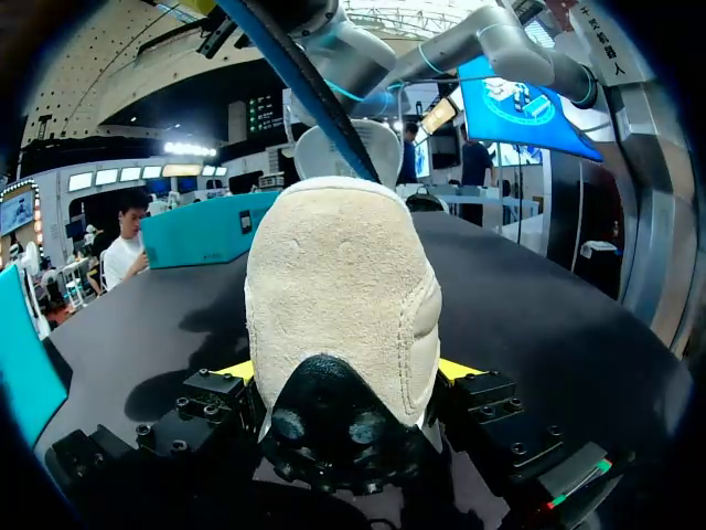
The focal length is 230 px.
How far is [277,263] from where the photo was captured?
0.248ft

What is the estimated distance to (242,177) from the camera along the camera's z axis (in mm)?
5502

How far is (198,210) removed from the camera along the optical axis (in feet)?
1.338

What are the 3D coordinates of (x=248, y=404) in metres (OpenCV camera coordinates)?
(-0.038, 0.050, 0.071)

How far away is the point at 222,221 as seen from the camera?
423 mm

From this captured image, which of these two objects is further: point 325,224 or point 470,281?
point 470,281

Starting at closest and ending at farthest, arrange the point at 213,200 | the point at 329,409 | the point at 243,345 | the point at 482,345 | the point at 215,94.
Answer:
the point at 329,409 < the point at 482,345 < the point at 243,345 < the point at 213,200 < the point at 215,94

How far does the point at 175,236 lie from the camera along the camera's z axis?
433 millimetres

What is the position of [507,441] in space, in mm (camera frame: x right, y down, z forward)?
(41, 45, 38)

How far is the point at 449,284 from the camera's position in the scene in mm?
279

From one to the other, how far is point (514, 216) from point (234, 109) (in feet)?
23.591

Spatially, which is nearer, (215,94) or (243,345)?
(243,345)

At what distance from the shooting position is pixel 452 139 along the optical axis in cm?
473.8

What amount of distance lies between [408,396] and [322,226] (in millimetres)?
64

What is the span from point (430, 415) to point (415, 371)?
0.086 feet

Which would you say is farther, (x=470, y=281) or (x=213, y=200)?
(x=213, y=200)

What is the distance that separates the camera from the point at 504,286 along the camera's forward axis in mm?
253

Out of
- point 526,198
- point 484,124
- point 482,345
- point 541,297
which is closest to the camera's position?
point 482,345

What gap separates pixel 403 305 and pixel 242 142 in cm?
716.5

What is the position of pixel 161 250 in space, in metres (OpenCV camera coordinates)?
(-0.477, -0.052, 0.446)

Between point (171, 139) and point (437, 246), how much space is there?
22.246 ft

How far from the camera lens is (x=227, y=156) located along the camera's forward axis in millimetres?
5482

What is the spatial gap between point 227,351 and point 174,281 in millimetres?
306
